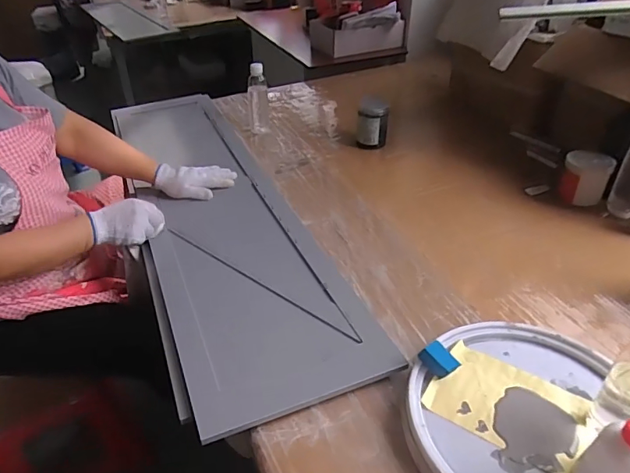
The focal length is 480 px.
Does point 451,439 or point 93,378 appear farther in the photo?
point 93,378

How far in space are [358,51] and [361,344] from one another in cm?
146.0

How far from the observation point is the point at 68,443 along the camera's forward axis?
1.212m

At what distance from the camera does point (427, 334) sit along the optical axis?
770 mm

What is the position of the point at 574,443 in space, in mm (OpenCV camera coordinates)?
(310, 249, 606)

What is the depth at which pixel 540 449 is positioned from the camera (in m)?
0.598

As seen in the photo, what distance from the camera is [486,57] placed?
1336 millimetres

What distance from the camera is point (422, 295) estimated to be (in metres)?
0.839

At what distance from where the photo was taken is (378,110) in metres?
1.250

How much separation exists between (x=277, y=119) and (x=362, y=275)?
766 millimetres

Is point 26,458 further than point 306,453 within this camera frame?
Yes

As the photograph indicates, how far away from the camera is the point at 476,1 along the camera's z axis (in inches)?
50.78

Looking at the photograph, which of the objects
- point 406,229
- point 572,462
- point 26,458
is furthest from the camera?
point 26,458

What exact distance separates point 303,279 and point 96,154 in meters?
0.566

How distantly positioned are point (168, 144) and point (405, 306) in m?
0.798

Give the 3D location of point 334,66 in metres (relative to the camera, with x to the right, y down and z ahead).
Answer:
(0.070, -0.662, 1.876)

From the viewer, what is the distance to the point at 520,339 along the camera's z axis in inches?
28.65

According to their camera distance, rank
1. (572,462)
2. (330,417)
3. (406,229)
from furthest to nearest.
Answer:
(406,229) → (330,417) → (572,462)

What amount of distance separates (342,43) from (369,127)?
725 millimetres

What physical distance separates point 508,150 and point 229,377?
3.415 feet

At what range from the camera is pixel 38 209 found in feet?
2.759

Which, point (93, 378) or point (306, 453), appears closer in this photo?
point (306, 453)

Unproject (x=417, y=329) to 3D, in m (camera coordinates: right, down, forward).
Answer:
(0.161, 0.148, 0.779)
